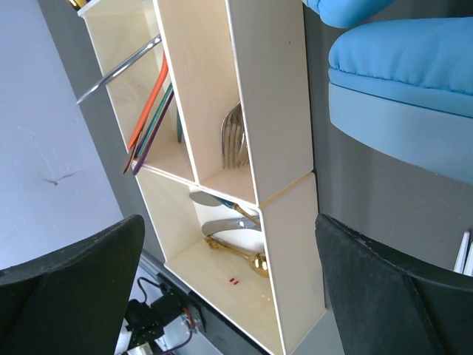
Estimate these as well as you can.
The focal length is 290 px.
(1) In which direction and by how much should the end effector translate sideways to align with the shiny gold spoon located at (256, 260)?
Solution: Right 2.9 centimetres.
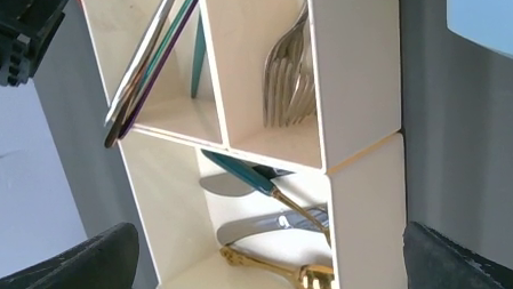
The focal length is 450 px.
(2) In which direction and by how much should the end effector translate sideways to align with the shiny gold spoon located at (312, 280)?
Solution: Right 2.8 centimetres.
